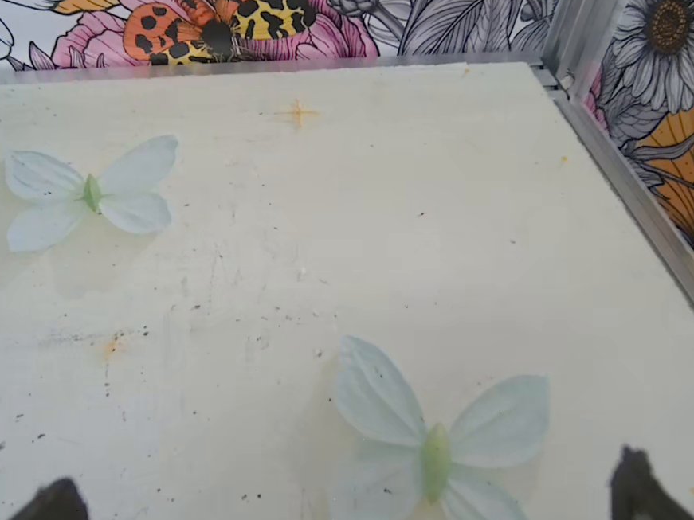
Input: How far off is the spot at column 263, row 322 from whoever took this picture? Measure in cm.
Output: approx. 27.8 centimetres
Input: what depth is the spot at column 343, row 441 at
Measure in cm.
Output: approx. 24.7 centimetres
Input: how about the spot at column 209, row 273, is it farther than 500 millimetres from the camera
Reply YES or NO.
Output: NO
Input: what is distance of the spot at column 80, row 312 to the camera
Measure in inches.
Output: approx. 10.8 inches
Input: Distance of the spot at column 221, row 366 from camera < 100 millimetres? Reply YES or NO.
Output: NO
